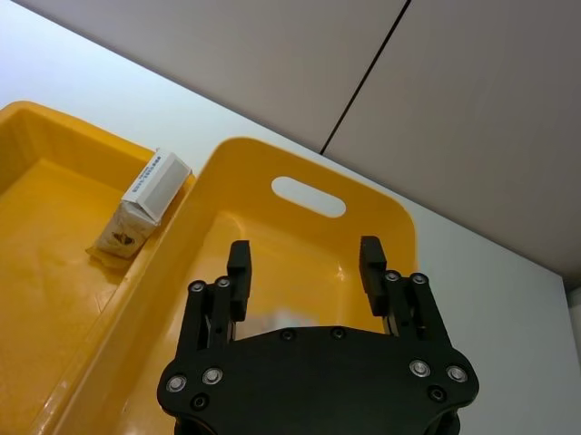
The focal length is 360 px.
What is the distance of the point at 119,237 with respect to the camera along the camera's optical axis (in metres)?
0.293

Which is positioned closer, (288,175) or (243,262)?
(243,262)

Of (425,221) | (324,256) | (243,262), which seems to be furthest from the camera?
(425,221)

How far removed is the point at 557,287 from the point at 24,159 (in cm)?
71.4

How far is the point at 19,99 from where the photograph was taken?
384mm

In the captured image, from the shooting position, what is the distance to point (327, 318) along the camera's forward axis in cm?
37.5

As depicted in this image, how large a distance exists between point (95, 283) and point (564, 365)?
1.881 ft

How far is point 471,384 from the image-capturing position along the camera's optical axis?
0.334 ft

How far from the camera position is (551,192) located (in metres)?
0.436

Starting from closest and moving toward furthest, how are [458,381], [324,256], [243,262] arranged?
[458,381] → [243,262] → [324,256]

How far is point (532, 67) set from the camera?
1.100 feet

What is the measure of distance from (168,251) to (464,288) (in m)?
0.384

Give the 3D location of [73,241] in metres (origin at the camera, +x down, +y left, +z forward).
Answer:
(0.023, 0.202, 0.326)

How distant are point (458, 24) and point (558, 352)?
44.3 cm

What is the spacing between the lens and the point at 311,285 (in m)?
0.390

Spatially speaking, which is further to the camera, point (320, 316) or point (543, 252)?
point (543, 252)

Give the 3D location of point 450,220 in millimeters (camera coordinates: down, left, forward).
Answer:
(6, -236, 530)

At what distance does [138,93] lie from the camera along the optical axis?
0.443 metres

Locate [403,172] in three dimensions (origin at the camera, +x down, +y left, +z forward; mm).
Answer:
(-60, -150, 483)

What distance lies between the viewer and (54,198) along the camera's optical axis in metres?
0.340

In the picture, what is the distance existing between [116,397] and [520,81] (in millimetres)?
451

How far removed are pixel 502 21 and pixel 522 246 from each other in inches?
13.70
